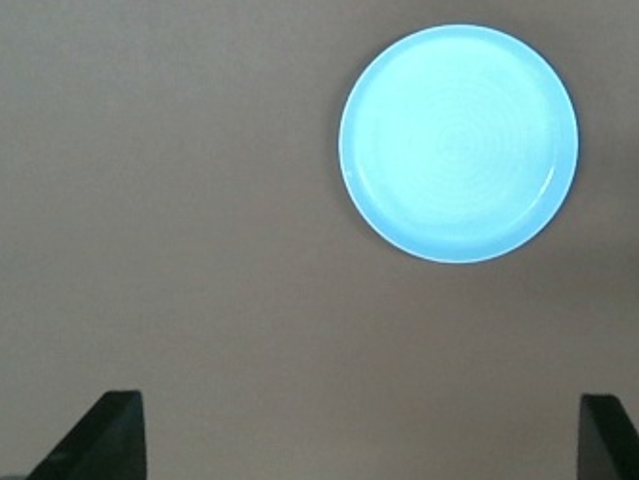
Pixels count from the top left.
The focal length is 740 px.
| the pale blue plate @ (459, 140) distance from fingertips | 17.0 inches |
